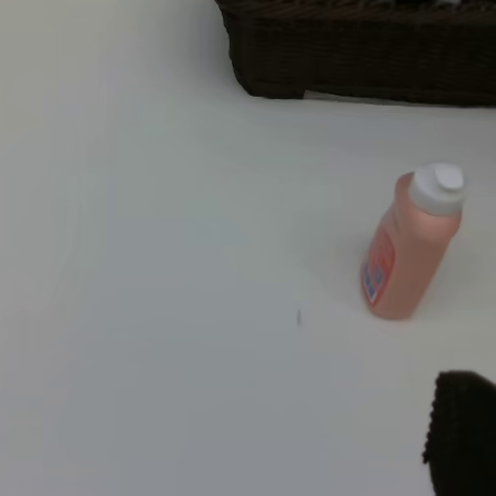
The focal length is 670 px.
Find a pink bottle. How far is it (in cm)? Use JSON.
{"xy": [417, 229], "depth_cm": 34.2}
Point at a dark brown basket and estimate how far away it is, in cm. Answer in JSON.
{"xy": [309, 27], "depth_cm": 46.1}
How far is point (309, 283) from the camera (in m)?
0.428
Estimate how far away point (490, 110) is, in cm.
52.7
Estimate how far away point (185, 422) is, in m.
0.371
